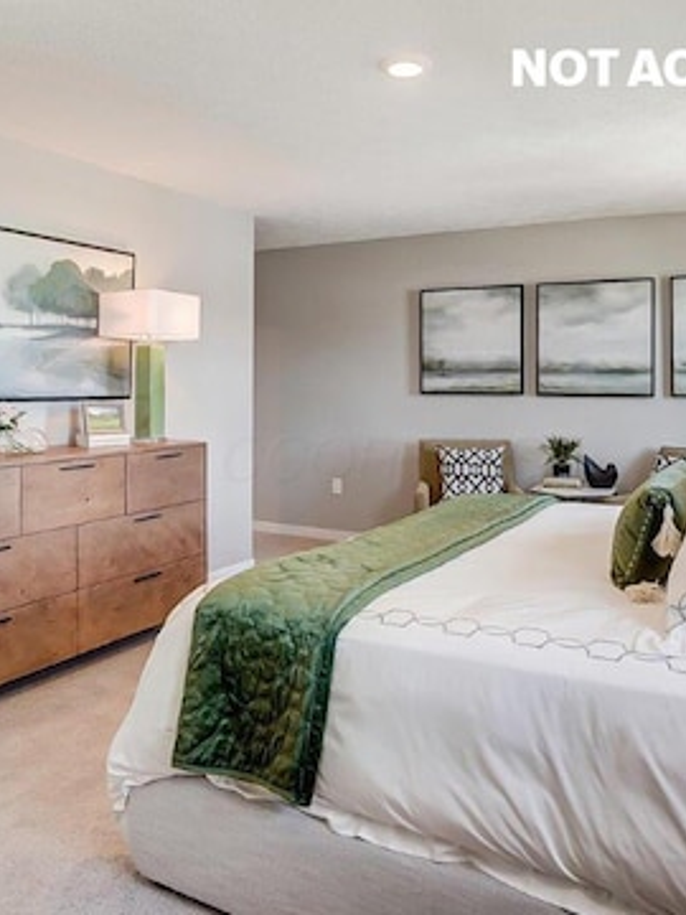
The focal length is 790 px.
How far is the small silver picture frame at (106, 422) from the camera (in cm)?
378.3
